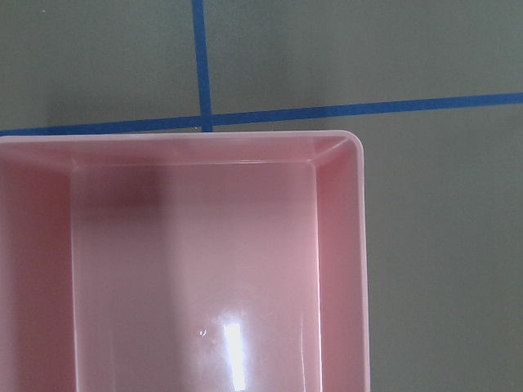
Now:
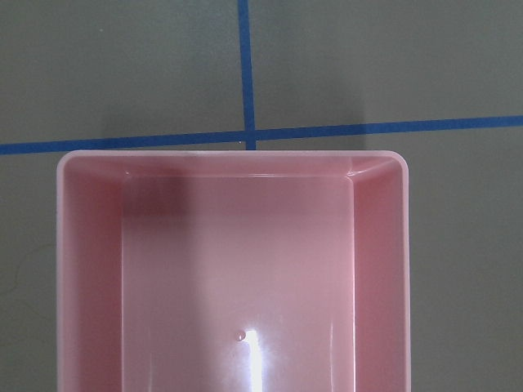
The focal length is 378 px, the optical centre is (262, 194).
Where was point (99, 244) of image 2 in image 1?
[42, 238]
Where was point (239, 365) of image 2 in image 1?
[202, 361]
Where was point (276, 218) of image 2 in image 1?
[236, 206]
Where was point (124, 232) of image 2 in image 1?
[75, 225]
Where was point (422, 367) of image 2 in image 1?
[391, 355]
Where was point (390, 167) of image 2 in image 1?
[346, 147]
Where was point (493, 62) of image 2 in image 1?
[458, 39]
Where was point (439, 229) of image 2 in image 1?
[405, 213]
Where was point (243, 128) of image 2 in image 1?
[198, 113]
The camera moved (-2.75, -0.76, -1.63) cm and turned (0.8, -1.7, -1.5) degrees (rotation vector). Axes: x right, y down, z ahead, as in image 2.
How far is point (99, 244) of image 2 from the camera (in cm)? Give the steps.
In image 1: (42, 238)
Lens distortion: small
Without the rotation = (42, 238) rotated by (-0.8, 1.7, 1.5) degrees = (55, 237)
Disparity in x = 55 - 99 = -44 px
Pixels from centre = 55 - 262 = -207 px
Depth = (focal length * move right - pixels from centre * move ahead) / disparity = (378 * (-2.75) - (-207) * (-1.63)) / (-44) = (-1039.5 - 337.41) / (-44) = -1376.91 / (-44) = 31.3 cm
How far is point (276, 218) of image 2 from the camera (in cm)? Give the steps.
In image 1: (236, 206)
Lens distortion: small
Without the rotation = (236, 206) rotated by (-0.8, 1.7, 1.5) degrees = (247, 211)
Disparity in x = 247 - 276 = -29 px
Pixels from centre = 247 - 262 = -15 px
Depth = (focal length * move right - pixels from centre * move ahead) / disparity = (378 * (-2.75) - (-15) * (-1.63)) / (-29) = (-1039.5 - 24.45) / (-29) = -1063.95 / (-29) = 36.7 cm
